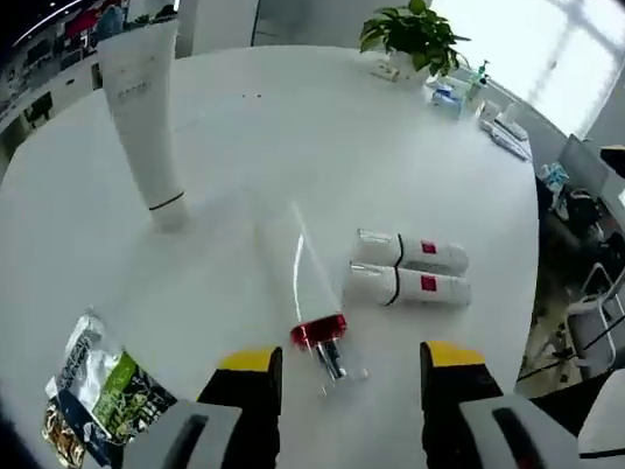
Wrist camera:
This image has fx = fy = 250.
Depth to the tall white tube at (152, 126), please. Report lengths in cm. A rough figure will do.
Answer:
14 cm
what is distance between the red collar at (318, 330) and the tall white tube at (152, 126)
Report lengths in cm. A rough figure will do.
Answer:
19 cm
What is the distance between the camera and the spot at (195, 326), in cm? A rough figure will do.
Answer:
17 cm
camera to the spot at (479, 159) distance pls
Report lengths in cm. A rough figure will do.
Answer:
46 cm
What's the range from the camera to the red collar at (318, 330), in cm? A rough figure will do.
Answer:
15 cm
Tell me whether the spot at (401, 137) is closer to the camera than the potted plant at (414, 34). Yes or no?
Answer:
yes
How far off is the spot at (307, 173) from whoever took this picture, in cm? A rough figure will do.
Answer:
30 cm
How far back from the lens is the spot at (229, 352), in cm? A rough figure will do.
Answer:
16 cm
